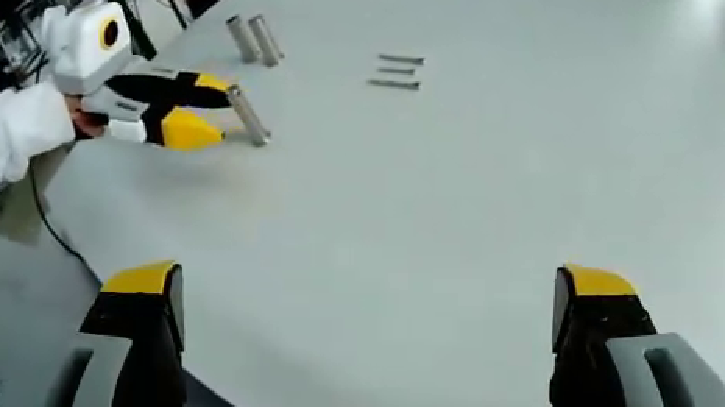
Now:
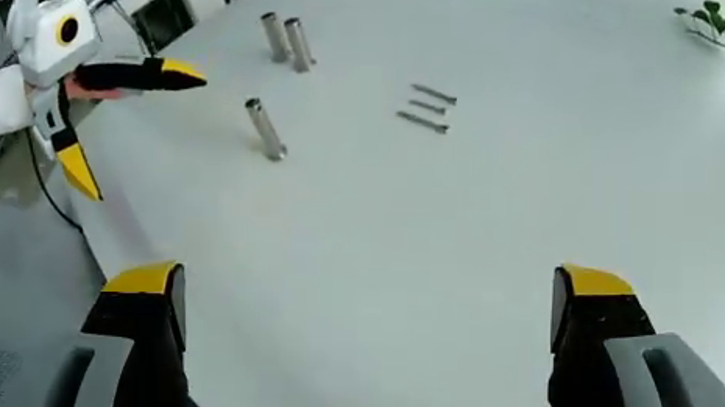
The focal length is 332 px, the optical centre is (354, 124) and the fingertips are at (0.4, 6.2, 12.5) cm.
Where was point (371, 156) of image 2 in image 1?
[352, 123]
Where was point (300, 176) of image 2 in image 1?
[286, 159]
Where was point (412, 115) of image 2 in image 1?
[384, 80]
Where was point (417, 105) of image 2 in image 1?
[386, 71]
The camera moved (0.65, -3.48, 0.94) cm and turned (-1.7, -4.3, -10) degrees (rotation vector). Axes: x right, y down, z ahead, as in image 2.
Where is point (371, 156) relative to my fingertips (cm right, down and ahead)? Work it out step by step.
Same point in image 1: (352, 123)
Lens distortion: small
Without the rotation = (352, 123) rotated by (1.7, 4.3, 10) degrees = (378, 115)
Parallax in y = 115 - 156 = -41 px
Pixels from centre = 115 - 124 = -9 px
Depth = (focal length * move down - pixels from centre * move ahead) / parallax = (332 * (-3.48) - (-9) * 0.94) / (-41) = (-1155.36 - (-8.46)) / (-41) = -1146.9 / (-41) = 28.0 cm
Right of the camera = (x - centre x) * depth / focal length = (371 - 354) * 28.0 / 332 = 1.4 cm
Down from the camera = (y - centre y) * depth / focal length = (156 - 124) * 28.0 / 332 = 2.7 cm
Offset = (right, down, depth) - fingertips = (1.4, 2.7, 28.0) - (0.4, 6.2, 12.5) = (1.0, -3.5, 15.5) cm
Between the fingers? no
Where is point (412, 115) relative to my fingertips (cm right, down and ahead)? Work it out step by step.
Same point in image 1: (384, 80)
Lens distortion: small
Without the rotation = (384, 80) rotated by (1.7, 4.3, 10) degrees = (418, 78)
Parallax in y = 78 - 115 = -37 px
Pixels from centre = 78 - 124 = -46 px
Depth = (focal length * move down - pixels from centre * move ahead) / parallax = (332 * (-3.48) - (-46) * 0.94) / (-37) = (-1155.36 - (-43.24)) / (-37) = -1112.12 / (-37) = 30.1 cm
Right of the camera = (x - centre x) * depth / focal length = (412 - 354) * 30.1 / 332 = 5.3 cm
Down from the camera = (y - centre y) * depth / focal length = (115 - 124) * 30.1 / 332 = -0.8 cm
Offset = (right, down, depth) - fingertips = (5.3, -0.8, 30.1) - (0.4, 6.2, 12.5) = (4.9, -7.0, 17.6) cm
Between the fingers? no
